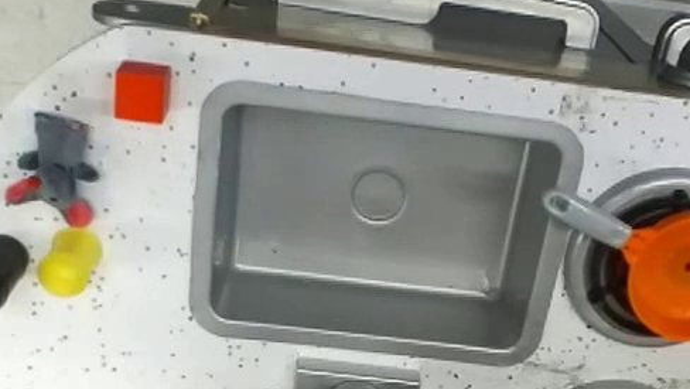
Find a sink. Give the pixel, then the depth in centimeters.

(214, 208), 71 centimeters

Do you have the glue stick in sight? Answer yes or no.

no

Can you see an orange block? Answer yes or no.

yes

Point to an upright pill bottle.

not in this picture

